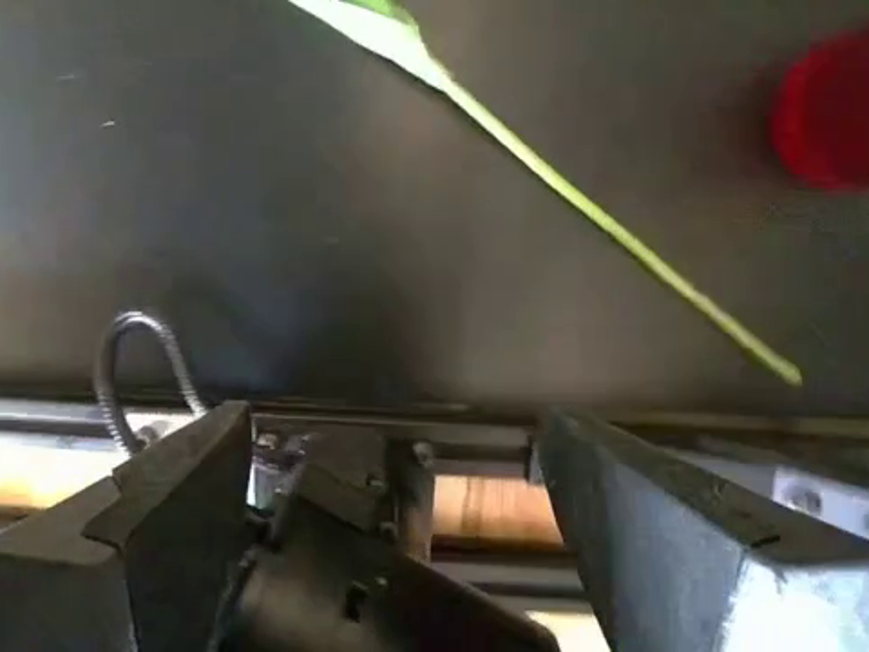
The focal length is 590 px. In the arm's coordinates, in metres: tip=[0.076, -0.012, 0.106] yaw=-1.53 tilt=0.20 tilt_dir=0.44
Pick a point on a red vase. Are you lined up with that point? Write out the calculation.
Red vase: pixel (849, 102)
Where the gripper would land: (402, 330)
Error right in the picture ≈ 0.132 m
Error up in the picture ≈ 0.075 m
Picture right, in the arm's axes = (cos(yaw), sin(yaw)) = (cos(-1.53), sin(-1.53)) = (0.041, -0.999)
Picture up, in the arm's axes = (-sin(yaw), cos(yaw)) = (0.999, 0.041)
Move = error right × picture right + error up × picture up = 0.132 × (0.041, -0.999) + 0.075 × (0.999, 0.041) = (0.080, -0.129) m
Goal = tip + move = (0.076, -0.012) + (0.080, -0.129) = (0.156, -0.141) m
Length of the move = √(0.080² + (-0.129)²) = 0.152 m
Lined up (within 0.02 m)? 0.152 ≥ 0.02, so no
